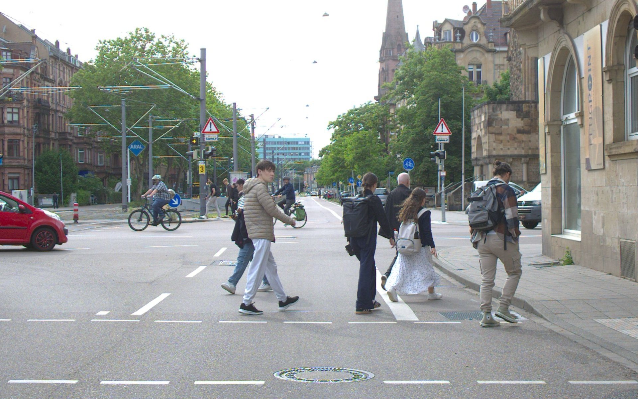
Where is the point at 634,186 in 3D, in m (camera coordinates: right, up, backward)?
(4.55, 0.13, -16.31)

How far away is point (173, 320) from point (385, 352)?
3355 millimetres

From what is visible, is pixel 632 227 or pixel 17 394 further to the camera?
pixel 632 227

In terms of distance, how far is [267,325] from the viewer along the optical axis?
40.1ft

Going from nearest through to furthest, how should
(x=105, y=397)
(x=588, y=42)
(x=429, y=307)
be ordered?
(x=105, y=397) < (x=429, y=307) < (x=588, y=42)

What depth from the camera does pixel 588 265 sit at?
1912 centimetres

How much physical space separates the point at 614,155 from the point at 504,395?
32.4 ft

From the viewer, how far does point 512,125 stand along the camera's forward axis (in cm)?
7214

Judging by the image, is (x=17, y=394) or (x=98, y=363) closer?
(x=17, y=394)

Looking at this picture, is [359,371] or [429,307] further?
[429,307]

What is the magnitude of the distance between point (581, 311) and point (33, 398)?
23.8 feet

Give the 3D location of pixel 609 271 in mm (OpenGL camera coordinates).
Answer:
(4560, -1167, -17714)

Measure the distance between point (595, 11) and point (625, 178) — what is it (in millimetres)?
3013

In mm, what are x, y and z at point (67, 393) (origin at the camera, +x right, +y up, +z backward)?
(-1779, -1401, -8115)

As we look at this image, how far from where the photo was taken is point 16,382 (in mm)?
8559

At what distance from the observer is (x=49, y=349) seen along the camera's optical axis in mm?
10195

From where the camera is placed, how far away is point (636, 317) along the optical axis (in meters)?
12.8

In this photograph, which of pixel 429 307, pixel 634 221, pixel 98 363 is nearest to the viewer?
pixel 98 363

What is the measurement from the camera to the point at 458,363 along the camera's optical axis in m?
9.51

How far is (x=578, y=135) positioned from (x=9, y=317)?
475 inches

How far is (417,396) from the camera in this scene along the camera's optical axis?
8.08 m

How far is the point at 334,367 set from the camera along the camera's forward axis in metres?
9.36

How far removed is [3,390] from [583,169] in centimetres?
1500
